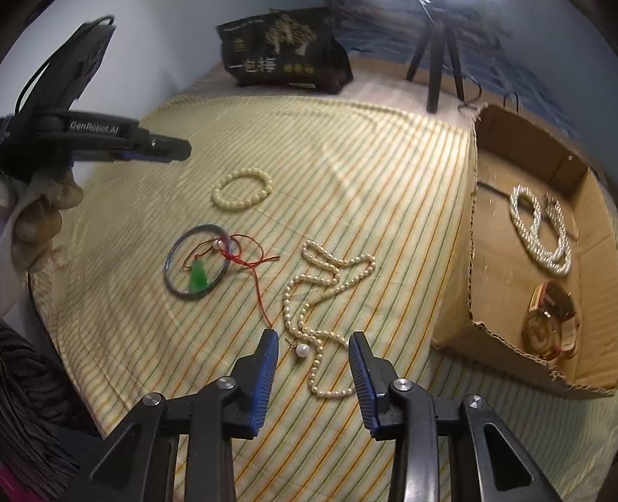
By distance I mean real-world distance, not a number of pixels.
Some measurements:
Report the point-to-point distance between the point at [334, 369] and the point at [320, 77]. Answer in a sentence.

The estimated distance from the point at [320, 77] to the point at [334, 369] is 14.9 inches.

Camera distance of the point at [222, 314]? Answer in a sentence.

The estimated depth of the point at [222, 314] from the camera is 6.8 inches.

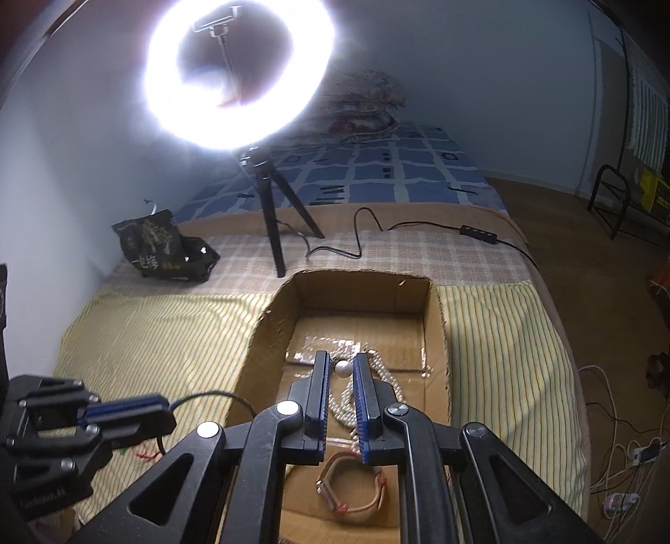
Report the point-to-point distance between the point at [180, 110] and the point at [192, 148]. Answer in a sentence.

The estimated distance from the point at [192, 148] to the point at [180, 110] is 26.9 inches.

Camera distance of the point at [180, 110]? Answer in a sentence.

The estimated depth of the point at [180, 110] from the camera is 9.7 inches.

